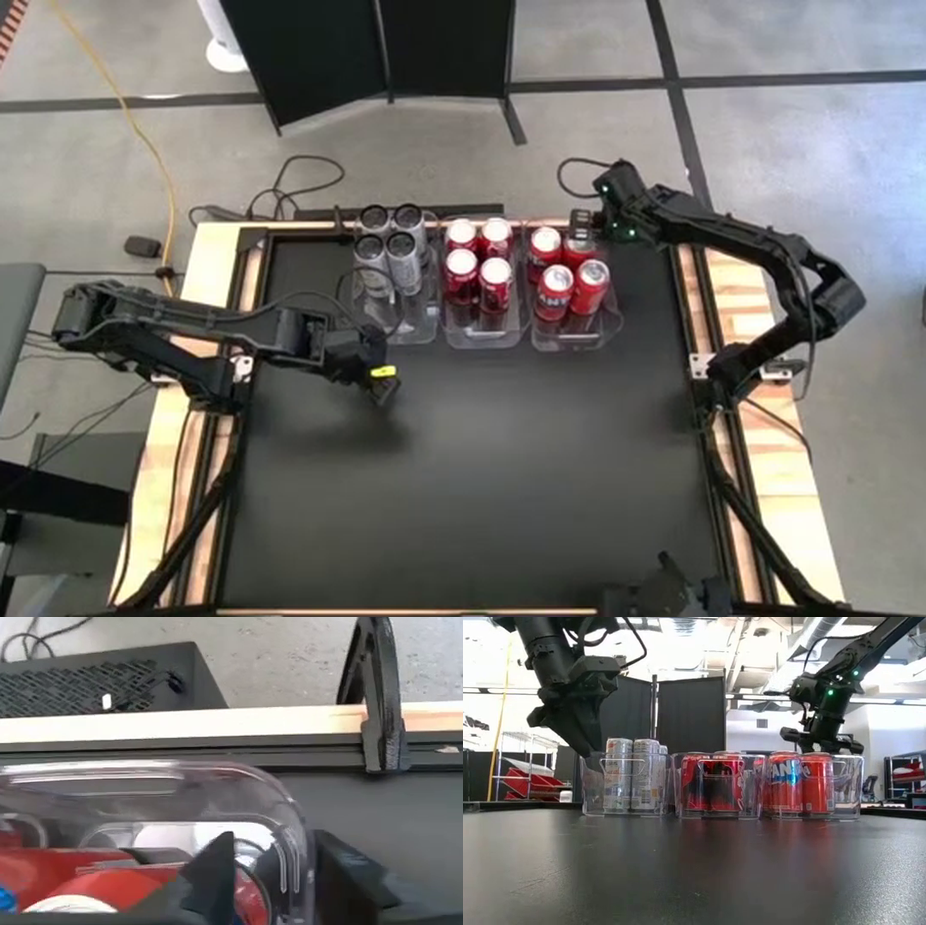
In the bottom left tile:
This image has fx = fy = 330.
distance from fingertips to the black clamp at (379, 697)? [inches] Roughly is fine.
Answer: Looks like 5in.
